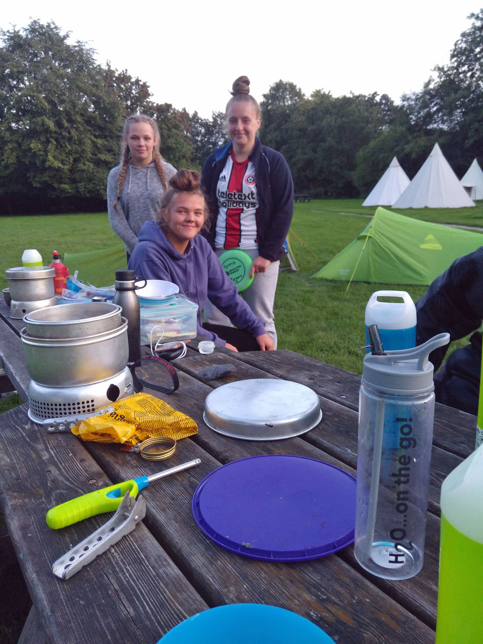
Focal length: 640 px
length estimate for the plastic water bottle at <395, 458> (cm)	26
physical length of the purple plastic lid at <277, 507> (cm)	21
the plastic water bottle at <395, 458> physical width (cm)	8
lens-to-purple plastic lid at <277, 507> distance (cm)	84
